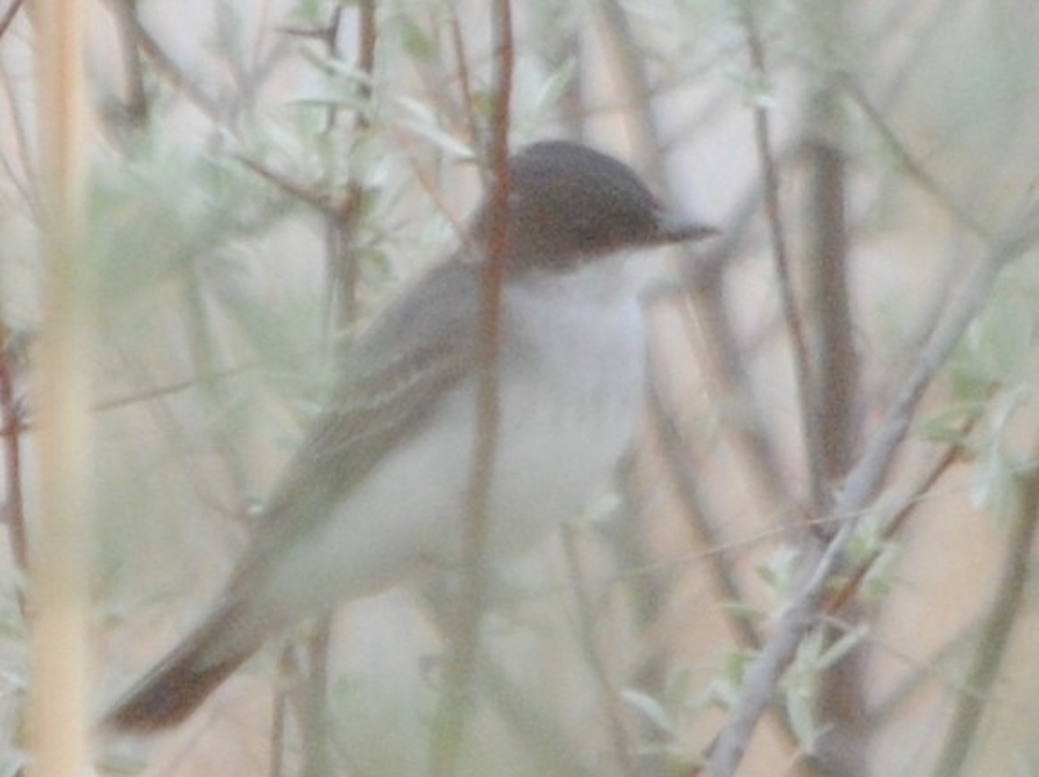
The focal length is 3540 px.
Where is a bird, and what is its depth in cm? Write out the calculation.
Location: (432, 416)
Edges: (157, 729), (653, 195)
Span in pixels = √((653 − 157)² + (729 − 195)²) = 729 px
True span ≈ 17.8 cm
Distance = focal length × true span ÷ span in pixels = 3540 × 17.8 ÷ 729 = 86.4 cm
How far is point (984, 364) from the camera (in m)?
0.686
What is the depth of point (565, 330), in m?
0.881
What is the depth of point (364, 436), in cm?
86.3
